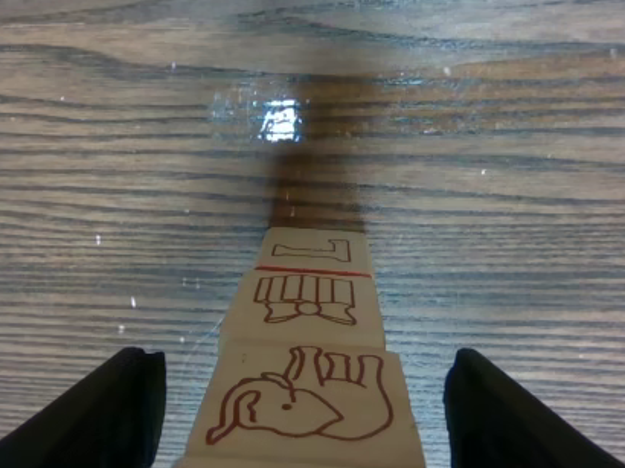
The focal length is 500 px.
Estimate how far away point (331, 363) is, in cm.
7.9
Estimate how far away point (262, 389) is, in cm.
7.2
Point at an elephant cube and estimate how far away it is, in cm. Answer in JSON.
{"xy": [305, 404], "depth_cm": 6.9}
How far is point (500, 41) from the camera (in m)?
0.13
